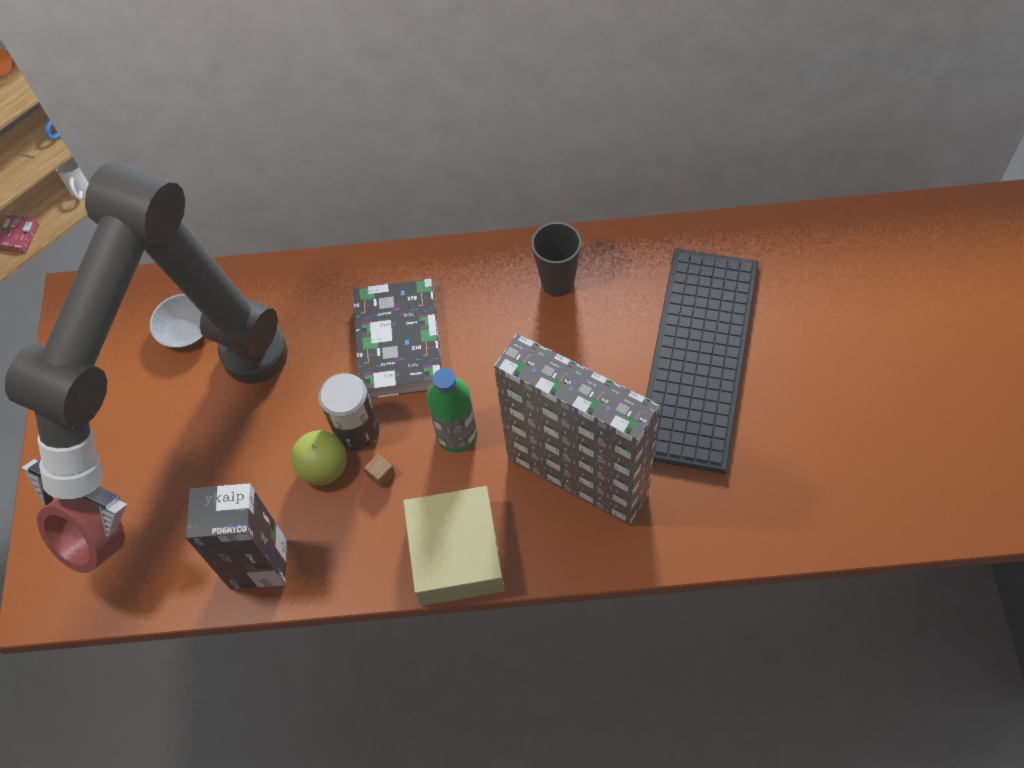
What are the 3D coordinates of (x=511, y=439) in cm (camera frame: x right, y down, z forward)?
(-0.1, 7.6, 157.9)

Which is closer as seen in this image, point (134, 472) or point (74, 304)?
point (74, 304)

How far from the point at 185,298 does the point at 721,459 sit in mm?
848

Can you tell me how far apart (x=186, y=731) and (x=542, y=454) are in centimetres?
130.3

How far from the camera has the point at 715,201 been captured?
2305 millimetres

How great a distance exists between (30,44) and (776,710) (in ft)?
6.100

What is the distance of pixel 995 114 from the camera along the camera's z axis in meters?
2.135

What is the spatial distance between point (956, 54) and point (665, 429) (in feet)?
2.946

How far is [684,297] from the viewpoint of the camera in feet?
5.726

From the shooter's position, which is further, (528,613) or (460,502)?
(528,613)

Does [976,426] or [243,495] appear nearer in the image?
[243,495]

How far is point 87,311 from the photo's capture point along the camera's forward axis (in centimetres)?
131.9

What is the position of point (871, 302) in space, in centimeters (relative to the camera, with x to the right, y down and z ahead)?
(54.0, -12.2, 174.2)

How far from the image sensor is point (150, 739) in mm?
2434

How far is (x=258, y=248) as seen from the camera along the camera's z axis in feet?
7.635

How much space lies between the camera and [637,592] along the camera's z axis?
5.135ft

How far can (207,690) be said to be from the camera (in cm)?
247.5
